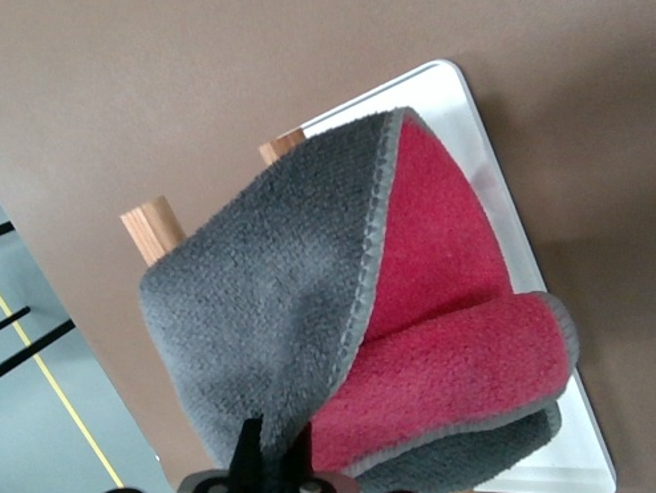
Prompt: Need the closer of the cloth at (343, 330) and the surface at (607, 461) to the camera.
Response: the cloth at (343, 330)

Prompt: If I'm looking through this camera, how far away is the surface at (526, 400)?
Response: 15.5 centimeters

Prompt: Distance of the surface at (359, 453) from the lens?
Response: 15.2 centimeters

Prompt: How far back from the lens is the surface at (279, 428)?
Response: 13.0 centimeters

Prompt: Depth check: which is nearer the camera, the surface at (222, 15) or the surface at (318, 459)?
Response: the surface at (318, 459)

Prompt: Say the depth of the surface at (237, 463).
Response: 13.0 centimeters

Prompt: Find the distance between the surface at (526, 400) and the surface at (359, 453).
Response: 5.3 centimeters

